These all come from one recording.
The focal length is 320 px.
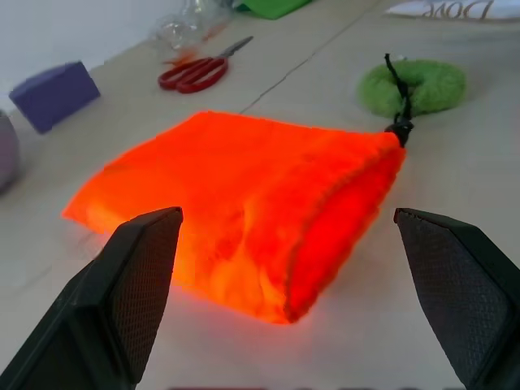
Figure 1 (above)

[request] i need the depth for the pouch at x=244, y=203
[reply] 17 centimetres.
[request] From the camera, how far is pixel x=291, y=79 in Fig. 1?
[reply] 34 centimetres.
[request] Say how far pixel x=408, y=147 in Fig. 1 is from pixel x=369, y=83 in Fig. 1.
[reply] 7 centimetres.
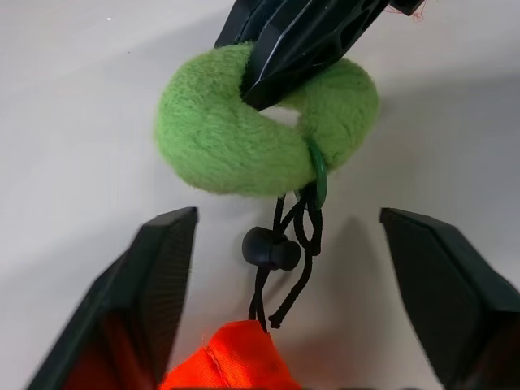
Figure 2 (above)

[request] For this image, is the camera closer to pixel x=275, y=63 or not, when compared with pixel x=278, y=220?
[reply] Yes.
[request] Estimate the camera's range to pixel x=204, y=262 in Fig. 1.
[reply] 15 centimetres.
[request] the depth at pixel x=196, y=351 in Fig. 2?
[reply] 9 centimetres.
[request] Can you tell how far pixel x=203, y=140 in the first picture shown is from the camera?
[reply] 25 centimetres.
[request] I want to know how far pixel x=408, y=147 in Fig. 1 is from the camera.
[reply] 22 centimetres.
